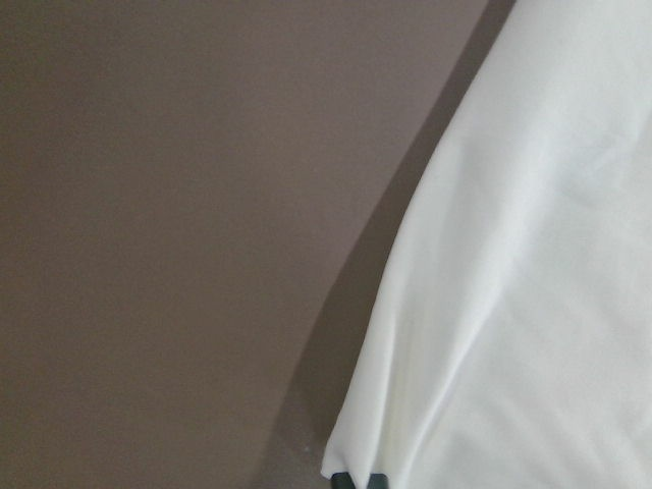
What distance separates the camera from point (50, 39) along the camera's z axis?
0.548ft

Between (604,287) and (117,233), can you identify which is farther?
(604,287)

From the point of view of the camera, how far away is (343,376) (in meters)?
0.179

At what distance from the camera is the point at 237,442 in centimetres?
17.4

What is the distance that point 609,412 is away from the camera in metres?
0.190

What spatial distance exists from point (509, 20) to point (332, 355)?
148mm

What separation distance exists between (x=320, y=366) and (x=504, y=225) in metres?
0.089

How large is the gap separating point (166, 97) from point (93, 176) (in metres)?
0.039

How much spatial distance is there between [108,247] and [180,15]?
8.8cm

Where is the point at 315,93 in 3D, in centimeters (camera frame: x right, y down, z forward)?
(-0.4, -5.8, 17.9)

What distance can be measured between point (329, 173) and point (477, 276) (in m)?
0.069

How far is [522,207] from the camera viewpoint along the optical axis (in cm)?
18.6

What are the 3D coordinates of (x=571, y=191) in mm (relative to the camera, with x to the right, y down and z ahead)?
(98, -23, 191)

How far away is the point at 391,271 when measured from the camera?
17.8 centimetres

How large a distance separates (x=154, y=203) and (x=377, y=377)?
0.103m

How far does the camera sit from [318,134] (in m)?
0.179

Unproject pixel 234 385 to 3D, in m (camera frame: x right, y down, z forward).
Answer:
(-0.034, 0.051, 0.174)

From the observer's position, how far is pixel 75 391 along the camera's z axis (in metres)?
0.167

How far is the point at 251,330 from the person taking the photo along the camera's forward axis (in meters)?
0.175
